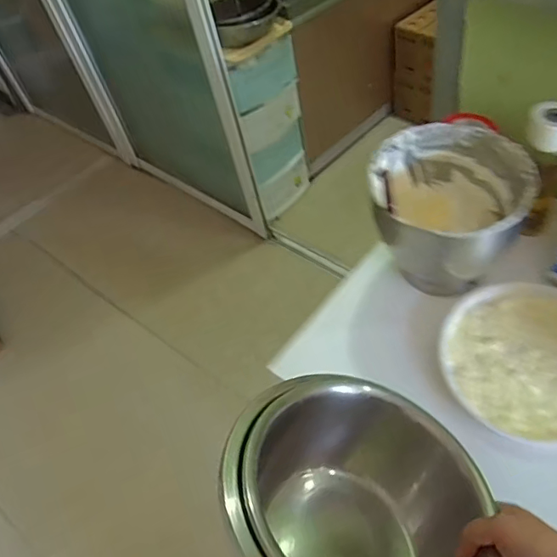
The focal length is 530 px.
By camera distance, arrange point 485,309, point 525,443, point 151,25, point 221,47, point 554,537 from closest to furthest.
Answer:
point 554,537
point 525,443
point 485,309
point 221,47
point 151,25

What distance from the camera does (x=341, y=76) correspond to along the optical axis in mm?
2346

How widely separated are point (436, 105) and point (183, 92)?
52.13 inches

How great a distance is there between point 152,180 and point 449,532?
238.6 centimetres

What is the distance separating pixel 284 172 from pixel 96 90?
0.860 m

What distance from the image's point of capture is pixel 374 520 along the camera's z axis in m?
0.548

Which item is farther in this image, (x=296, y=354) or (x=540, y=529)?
(x=296, y=354)

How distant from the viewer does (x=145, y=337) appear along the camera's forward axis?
198.4 centimetres

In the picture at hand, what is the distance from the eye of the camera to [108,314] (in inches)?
83.10

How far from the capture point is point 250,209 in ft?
6.702

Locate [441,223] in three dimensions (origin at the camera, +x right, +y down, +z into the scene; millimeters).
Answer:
(297, -100, 915)

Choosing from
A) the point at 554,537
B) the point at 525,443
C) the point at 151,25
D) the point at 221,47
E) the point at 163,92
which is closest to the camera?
the point at 554,537

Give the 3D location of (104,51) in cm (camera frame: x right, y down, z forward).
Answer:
(-63.9, -87.3, 213.8)

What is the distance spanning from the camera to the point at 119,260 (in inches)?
97.63

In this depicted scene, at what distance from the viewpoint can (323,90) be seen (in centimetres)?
242.8

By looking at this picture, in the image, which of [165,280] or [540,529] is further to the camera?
[165,280]

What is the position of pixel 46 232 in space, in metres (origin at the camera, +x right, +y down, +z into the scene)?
(-1.027, -0.224, 2.670)

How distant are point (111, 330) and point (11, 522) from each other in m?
0.633

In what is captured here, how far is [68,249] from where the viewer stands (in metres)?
2.592

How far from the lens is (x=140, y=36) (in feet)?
6.616

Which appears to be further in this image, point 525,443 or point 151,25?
point 151,25

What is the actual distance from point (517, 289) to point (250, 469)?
0.588 metres

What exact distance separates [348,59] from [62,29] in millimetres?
1109
